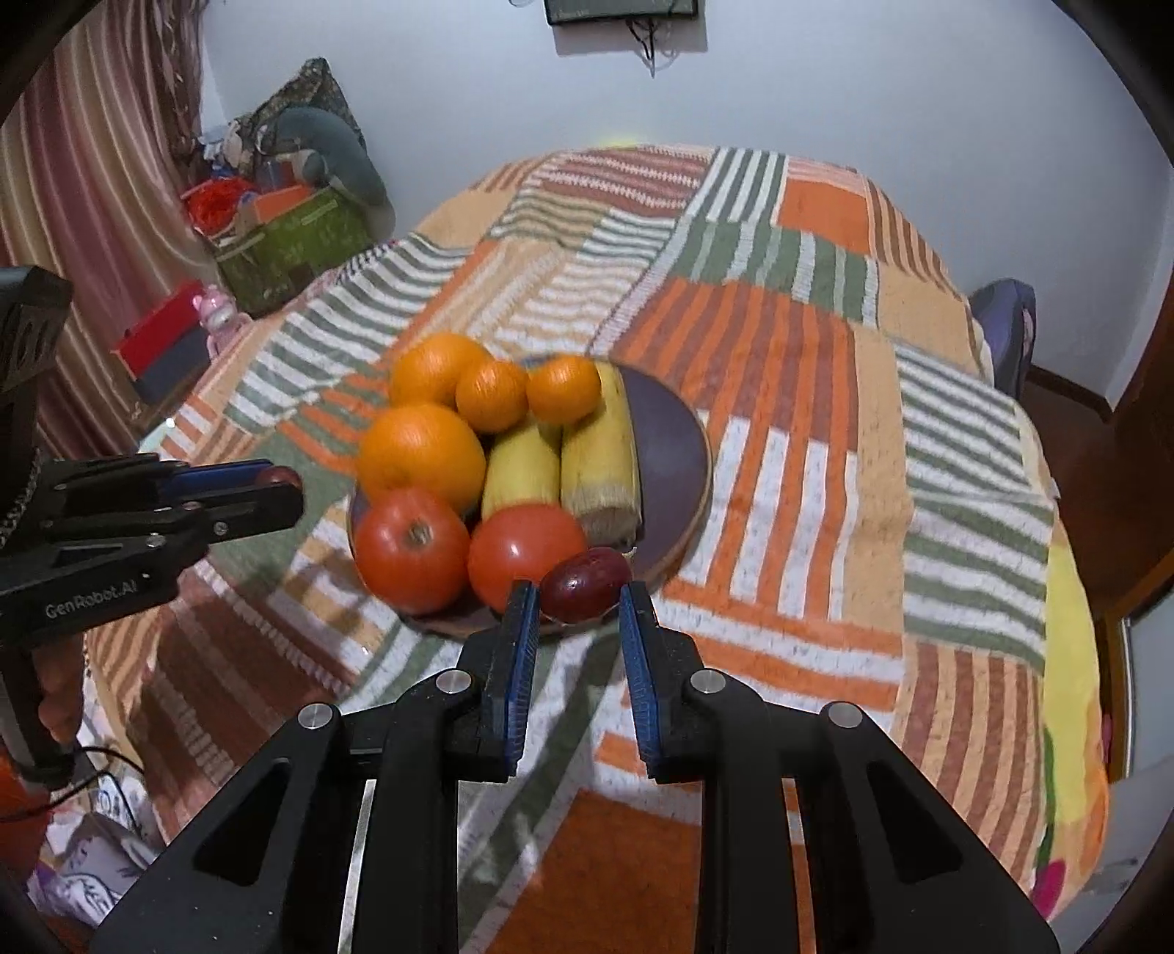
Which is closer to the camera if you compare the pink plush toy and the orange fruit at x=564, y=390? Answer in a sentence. Between the orange fruit at x=564, y=390 and the pink plush toy, the nearer to the camera turns out to be the orange fruit.
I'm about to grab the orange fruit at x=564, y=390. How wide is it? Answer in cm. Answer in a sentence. The estimated width of the orange fruit at x=564, y=390 is 3.3 cm.
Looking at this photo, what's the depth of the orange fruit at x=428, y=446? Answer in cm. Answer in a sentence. From the lens, the orange fruit at x=428, y=446 is about 19.1 cm away.
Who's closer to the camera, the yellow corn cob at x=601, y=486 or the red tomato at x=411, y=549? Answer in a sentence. Between the yellow corn cob at x=601, y=486 and the red tomato at x=411, y=549, the one that comes first in depth is the red tomato.
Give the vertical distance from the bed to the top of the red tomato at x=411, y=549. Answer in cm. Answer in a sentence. The top of the red tomato at x=411, y=549 is 5.3 cm above the bed.
